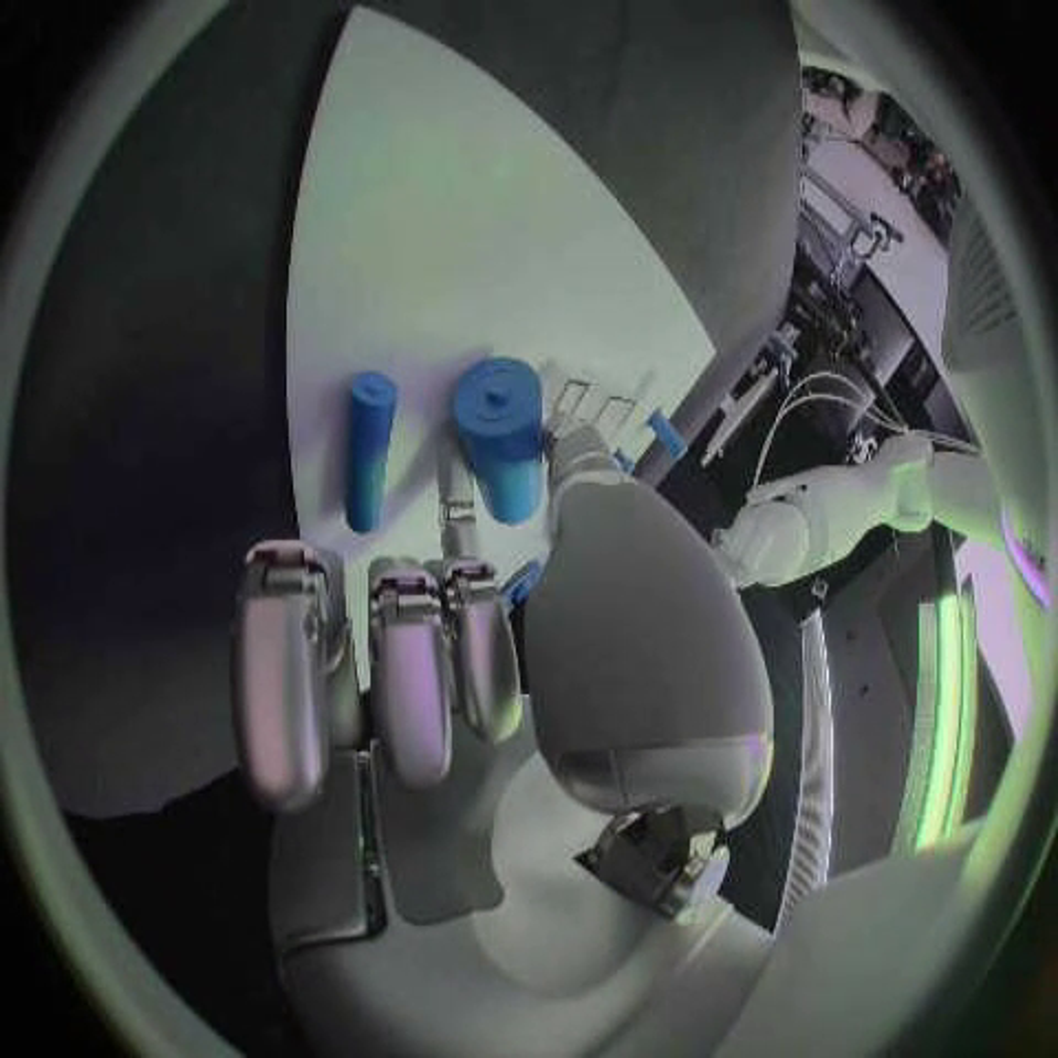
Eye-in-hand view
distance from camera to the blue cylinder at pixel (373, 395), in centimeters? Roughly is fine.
8 centimeters
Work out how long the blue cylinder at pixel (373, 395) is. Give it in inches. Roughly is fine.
2 inches
